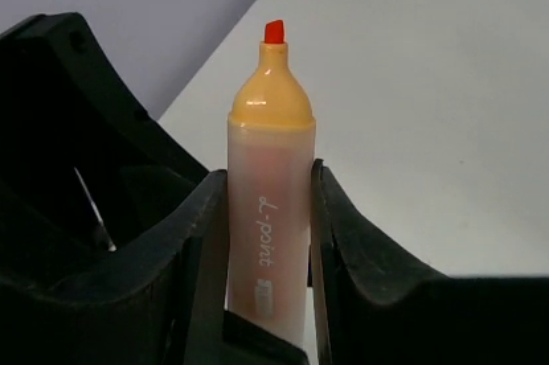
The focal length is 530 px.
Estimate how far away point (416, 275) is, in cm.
7.5
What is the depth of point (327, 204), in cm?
11.2
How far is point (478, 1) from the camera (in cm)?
43.8
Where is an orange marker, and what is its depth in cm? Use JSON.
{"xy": [270, 119], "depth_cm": 13.4}
